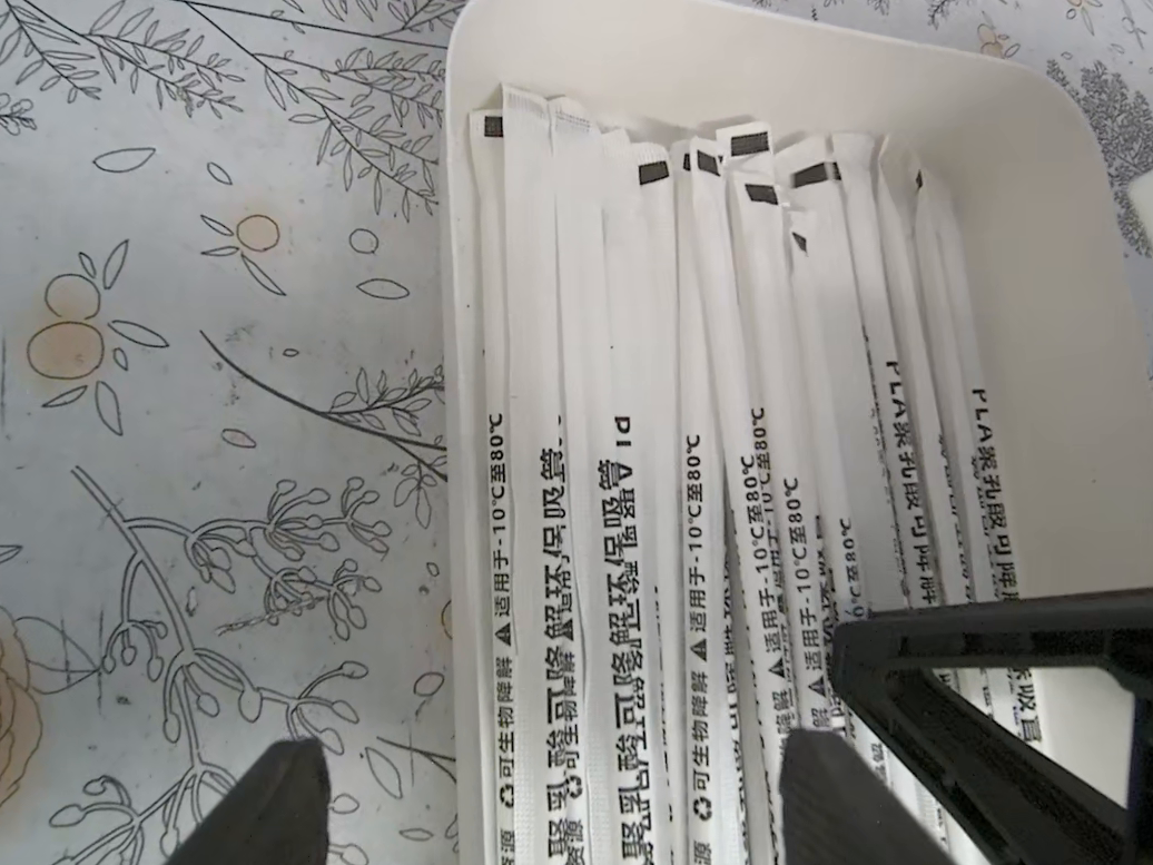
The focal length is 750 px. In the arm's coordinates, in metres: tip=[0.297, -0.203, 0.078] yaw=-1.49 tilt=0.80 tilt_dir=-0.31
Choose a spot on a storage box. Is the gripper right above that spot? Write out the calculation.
Storage box: pixel (667, 60)
Where the gripper would land: (422, 682)
Offset right in the image ~ 0.047 m
Offset up in the image ~ 0.130 m
Image right, in the arm's axes = (cos(yaw), sin(yaw)) = (cos(-1.49), sin(-1.49)) = (0.081, -0.997)
Image up, in the arm's axes = (-sin(yaw), cos(yaw)) = (0.997, 0.081)
Move = offset right * image right + offset up * image up = 0.047 * (0.081, -0.997) + 0.130 * (0.997, 0.081) = (0.133, -0.036) m
Goal = tip + move = (0.297, -0.203) + (0.133, -0.036) = (0.430, -0.239) m
Length of the move = sqrt(0.133**2 + (-0.036)**2) = 0.138 m
Lined up (within 0.02 m)? 0.138 >= 0.02, so no
